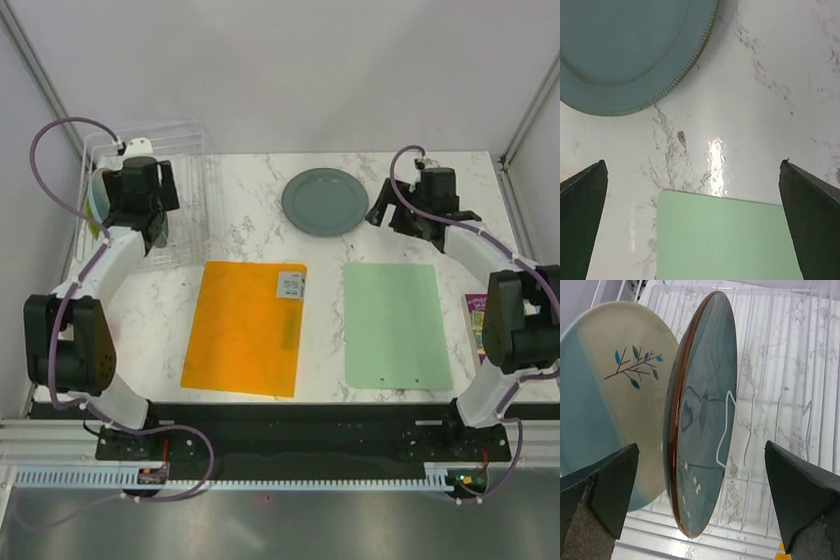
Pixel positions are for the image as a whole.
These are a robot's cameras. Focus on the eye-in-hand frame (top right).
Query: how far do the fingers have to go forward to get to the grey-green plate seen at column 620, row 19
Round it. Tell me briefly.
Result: Estimated 17 centimetres.
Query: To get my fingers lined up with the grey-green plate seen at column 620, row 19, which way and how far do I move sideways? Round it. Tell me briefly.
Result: 7 centimetres to the left, approximately.
